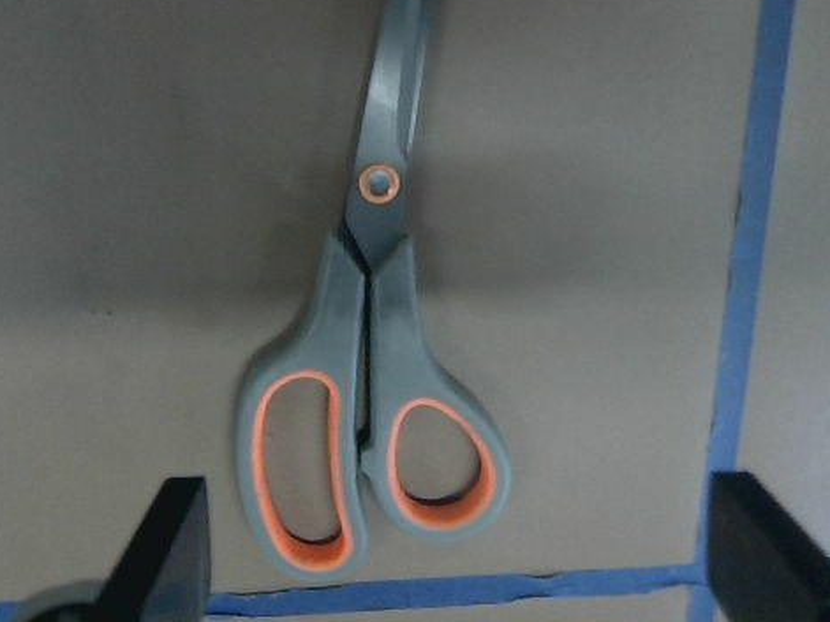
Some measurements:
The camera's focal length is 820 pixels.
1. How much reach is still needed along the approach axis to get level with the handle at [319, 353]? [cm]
Approx. 6.2 cm.
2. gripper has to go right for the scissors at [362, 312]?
no
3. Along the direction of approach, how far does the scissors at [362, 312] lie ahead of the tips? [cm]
Roughly 6.4 cm ahead of the tips.
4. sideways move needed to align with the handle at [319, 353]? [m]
Roughly 0.031 m to the left for the handle at [319, 353].
